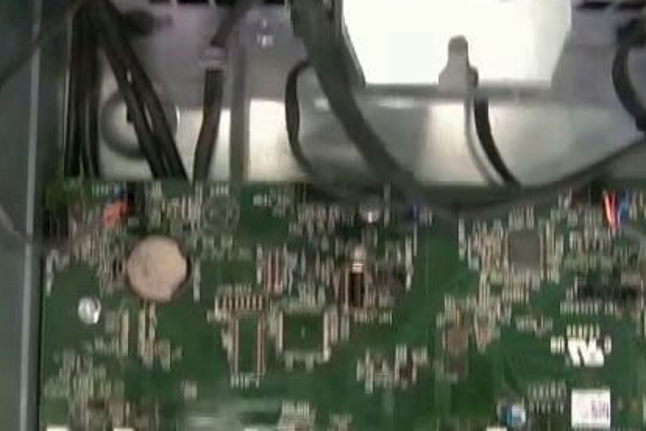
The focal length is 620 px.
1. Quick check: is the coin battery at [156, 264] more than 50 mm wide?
No.
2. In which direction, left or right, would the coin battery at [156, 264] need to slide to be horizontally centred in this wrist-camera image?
Right.
